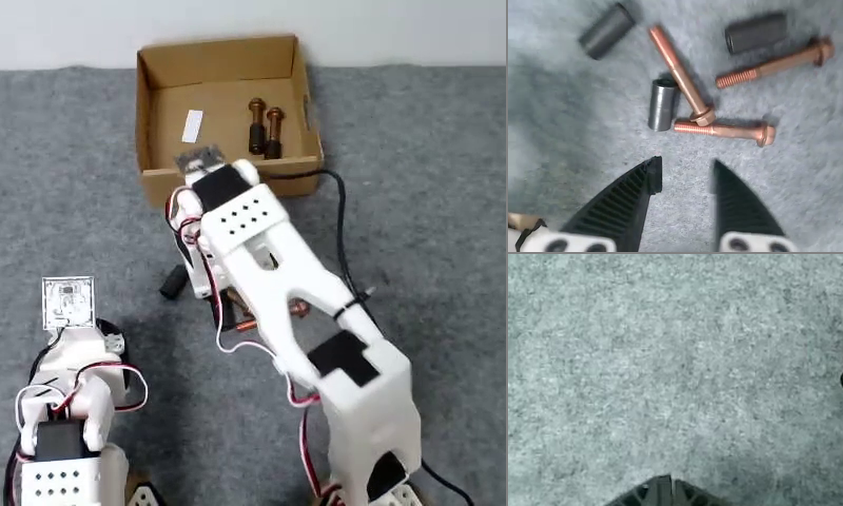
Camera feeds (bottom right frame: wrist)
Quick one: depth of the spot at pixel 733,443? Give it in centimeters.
Approx. 17.1 centimetres
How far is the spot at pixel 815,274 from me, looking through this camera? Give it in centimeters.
Approx. 19.6 centimetres
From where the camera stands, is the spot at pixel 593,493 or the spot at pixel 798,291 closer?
The spot at pixel 593,493
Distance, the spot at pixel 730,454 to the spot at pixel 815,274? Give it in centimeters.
Approx. 7.6 centimetres
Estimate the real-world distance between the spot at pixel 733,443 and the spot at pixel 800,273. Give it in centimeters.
Approx. 7.1 centimetres
